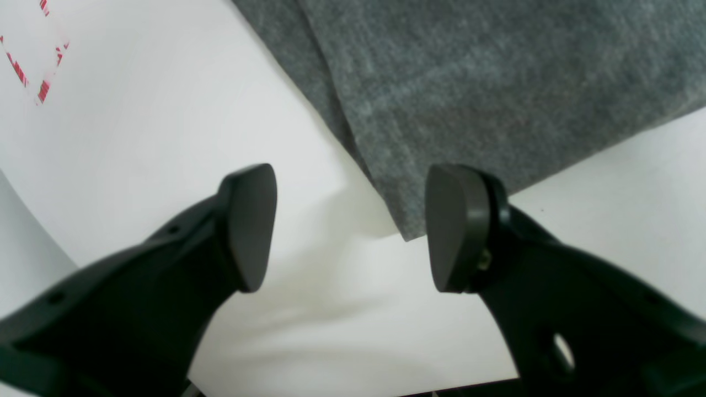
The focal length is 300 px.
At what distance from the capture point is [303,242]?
0.21 metres

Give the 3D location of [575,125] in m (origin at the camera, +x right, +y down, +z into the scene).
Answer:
(0.096, -0.034, 0.132)

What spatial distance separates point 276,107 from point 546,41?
0.443ft

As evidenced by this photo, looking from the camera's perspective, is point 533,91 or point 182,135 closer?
point 533,91

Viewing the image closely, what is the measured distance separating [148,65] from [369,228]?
176 millimetres

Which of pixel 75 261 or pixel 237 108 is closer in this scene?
pixel 237 108

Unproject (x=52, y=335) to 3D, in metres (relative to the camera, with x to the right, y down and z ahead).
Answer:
(-0.048, 0.021, 0.046)

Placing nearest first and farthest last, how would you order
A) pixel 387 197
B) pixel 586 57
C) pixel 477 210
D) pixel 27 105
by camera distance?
pixel 477 210 < pixel 586 57 < pixel 387 197 < pixel 27 105

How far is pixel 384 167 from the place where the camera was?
0.532 ft

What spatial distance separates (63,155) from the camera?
0.876ft

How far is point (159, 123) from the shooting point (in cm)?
20.9

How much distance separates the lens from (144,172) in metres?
0.24

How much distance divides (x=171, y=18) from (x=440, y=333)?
0.26 m

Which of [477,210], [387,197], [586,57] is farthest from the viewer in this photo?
[387,197]

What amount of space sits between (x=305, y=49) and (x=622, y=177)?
0.17 m

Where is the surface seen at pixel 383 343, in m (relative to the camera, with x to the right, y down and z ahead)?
(0.019, 0.109, 0.229)

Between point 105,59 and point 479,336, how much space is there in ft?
1.02

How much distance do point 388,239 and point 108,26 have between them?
8.78 inches

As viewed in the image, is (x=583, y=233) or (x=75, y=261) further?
(x=75, y=261)

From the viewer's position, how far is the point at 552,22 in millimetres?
118

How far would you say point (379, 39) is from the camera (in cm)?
13.7

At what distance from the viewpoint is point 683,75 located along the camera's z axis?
0.11m

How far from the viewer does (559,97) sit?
12.9cm
